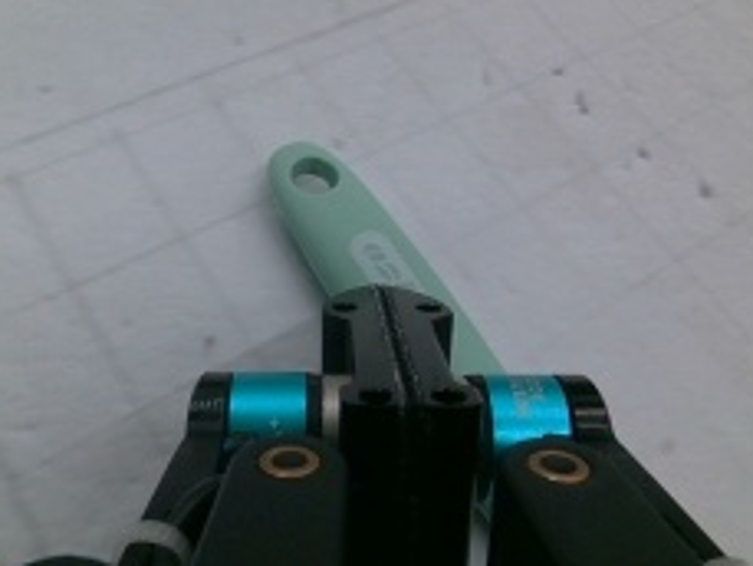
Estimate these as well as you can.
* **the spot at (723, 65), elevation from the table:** 0.0 centimetres
